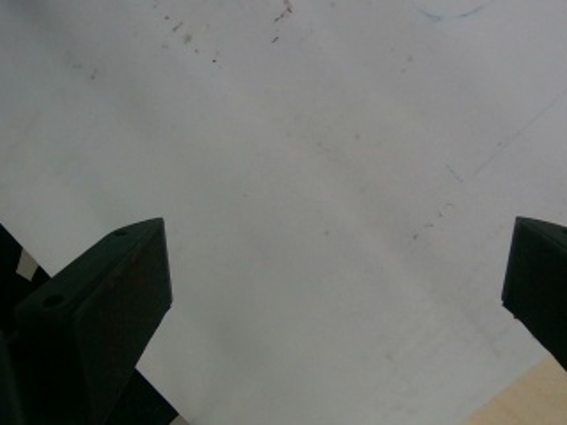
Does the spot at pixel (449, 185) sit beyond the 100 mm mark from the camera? yes
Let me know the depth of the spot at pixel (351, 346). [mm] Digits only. 250
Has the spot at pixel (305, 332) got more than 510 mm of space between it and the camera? no
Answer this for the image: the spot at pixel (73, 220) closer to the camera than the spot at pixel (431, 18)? no
